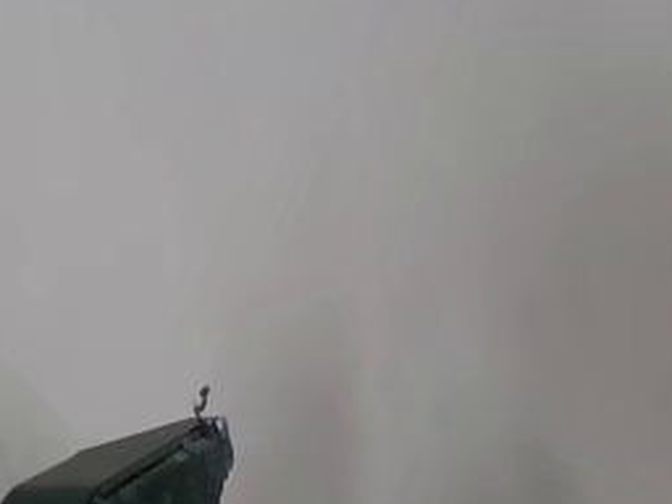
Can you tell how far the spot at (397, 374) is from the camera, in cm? The camera is 15.5cm from the spot at (397, 374).
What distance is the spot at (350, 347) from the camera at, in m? Around 0.158m.
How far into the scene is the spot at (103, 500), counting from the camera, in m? About 0.076m from the camera.
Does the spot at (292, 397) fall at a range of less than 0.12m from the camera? No
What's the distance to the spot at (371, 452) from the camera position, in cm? It's about 14.6cm away.
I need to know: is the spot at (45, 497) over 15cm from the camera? No
